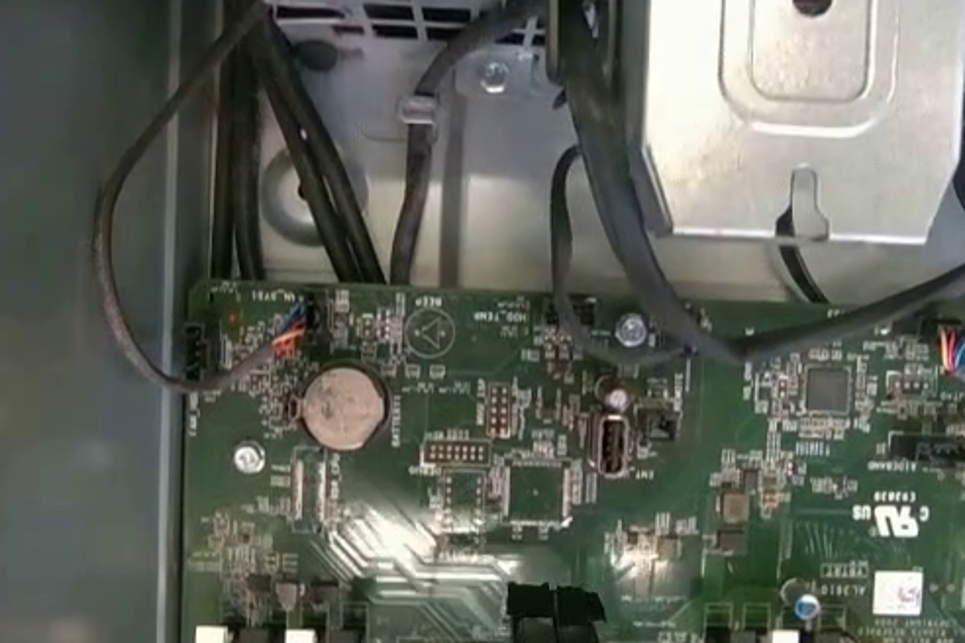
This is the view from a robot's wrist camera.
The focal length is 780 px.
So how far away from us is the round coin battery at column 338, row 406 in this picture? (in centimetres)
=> About 18.9 cm.
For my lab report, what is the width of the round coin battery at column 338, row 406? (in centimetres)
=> About 2.0 cm.
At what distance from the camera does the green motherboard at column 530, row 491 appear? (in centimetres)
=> About 19.9 cm.
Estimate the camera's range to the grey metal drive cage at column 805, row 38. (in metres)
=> About 0.114 m.
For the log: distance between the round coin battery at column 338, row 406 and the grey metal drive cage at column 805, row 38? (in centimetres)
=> About 13.0 cm.
